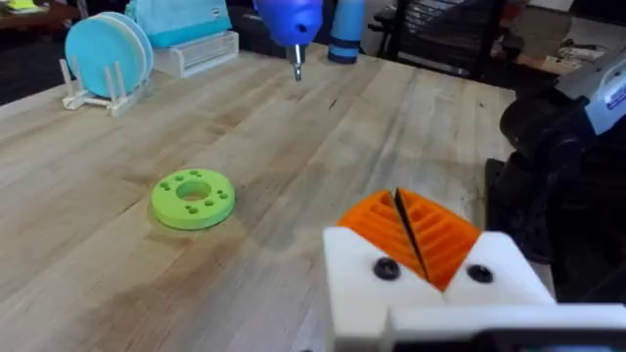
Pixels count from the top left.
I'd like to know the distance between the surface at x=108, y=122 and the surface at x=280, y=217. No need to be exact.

That's roughly 32 cm.

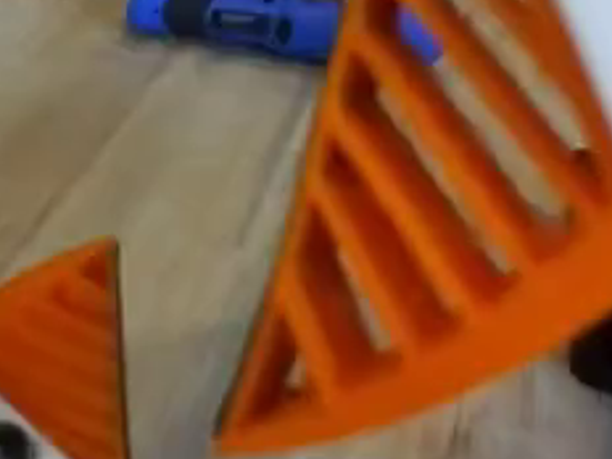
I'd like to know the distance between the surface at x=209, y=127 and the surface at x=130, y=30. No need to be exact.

That's roughly 12 cm.

